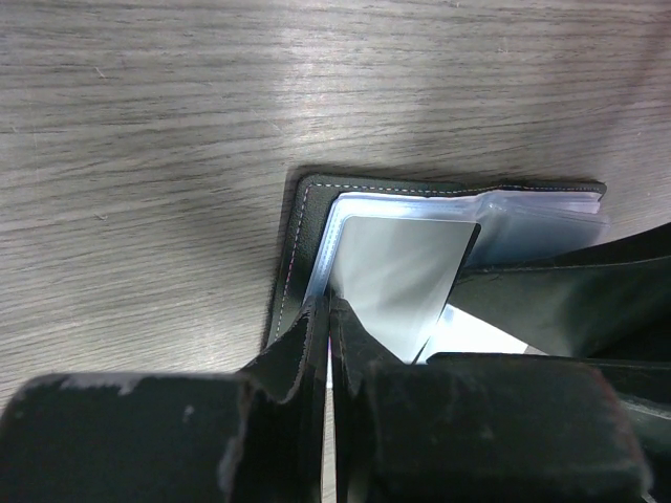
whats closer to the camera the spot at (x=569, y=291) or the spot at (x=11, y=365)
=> The spot at (x=11, y=365).
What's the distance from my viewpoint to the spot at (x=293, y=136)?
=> 11.5 centimeters.
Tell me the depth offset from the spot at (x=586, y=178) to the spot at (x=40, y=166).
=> -9.4 centimeters.
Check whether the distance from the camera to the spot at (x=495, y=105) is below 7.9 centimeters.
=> No.
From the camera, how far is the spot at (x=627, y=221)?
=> 22.9 centimeters.
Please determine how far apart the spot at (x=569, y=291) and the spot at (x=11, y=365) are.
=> 18.9 centimeters.
